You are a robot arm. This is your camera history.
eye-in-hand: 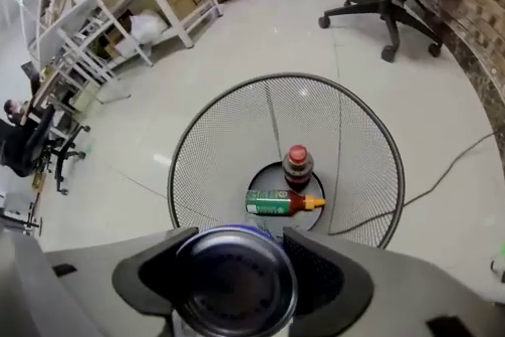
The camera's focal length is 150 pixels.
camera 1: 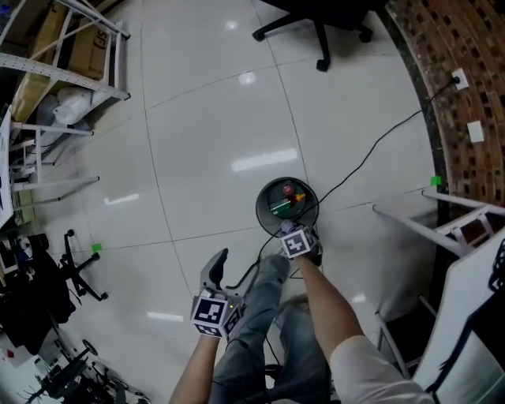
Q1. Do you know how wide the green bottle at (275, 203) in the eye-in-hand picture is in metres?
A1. 0.057

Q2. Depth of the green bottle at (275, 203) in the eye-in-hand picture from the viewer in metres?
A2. 0.323

